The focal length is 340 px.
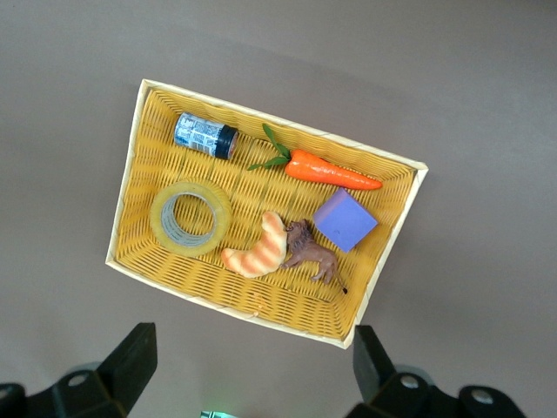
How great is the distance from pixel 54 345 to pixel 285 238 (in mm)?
487

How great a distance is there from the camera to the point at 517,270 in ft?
1.717

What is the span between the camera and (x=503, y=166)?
49.1 cm

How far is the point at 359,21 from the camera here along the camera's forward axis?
0.461m

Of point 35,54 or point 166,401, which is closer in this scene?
point 35,54

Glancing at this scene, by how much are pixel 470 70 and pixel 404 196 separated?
7.88 inches

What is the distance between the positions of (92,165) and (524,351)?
2.518ft

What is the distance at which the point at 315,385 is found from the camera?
59.8 centimetres

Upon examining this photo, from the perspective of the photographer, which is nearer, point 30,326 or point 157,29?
point 157,29

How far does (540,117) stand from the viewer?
47.3cm

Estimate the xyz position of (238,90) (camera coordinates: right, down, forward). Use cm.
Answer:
(-6.3, -17.6, 49.3)

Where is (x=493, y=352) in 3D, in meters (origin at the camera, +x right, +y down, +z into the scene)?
(0.354, 0.237, 0.557)

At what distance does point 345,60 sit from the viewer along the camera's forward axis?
47.4cm

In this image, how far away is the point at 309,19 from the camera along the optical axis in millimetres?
465

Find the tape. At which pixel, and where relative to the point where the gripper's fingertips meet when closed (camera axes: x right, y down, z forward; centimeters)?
(191,219), offset (-13.2, -4.6, 37.6)

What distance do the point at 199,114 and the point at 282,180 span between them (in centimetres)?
15.4

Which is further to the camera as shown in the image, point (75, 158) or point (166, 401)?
point (166, 401)

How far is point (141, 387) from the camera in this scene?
5.27 inches
